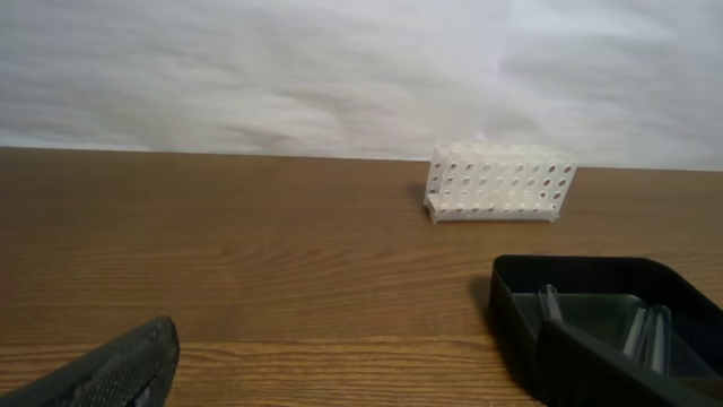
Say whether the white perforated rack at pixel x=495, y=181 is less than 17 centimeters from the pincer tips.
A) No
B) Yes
A
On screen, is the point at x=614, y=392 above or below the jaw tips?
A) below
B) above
A
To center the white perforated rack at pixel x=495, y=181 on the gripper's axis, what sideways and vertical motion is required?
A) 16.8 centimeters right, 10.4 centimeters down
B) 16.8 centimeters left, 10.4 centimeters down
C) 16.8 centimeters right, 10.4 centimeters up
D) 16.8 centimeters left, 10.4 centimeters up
A
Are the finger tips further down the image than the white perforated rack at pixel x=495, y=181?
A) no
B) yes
B
